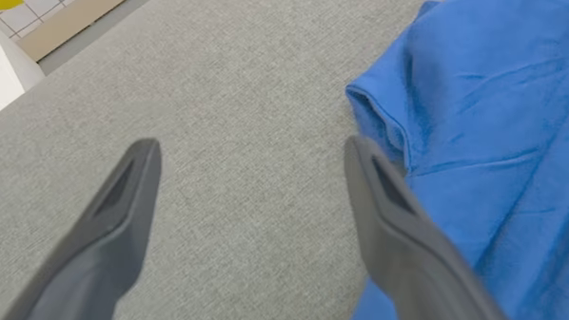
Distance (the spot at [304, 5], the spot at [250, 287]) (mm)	190
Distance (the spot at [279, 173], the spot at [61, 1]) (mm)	701
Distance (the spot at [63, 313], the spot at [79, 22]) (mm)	880
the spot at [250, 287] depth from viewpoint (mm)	241
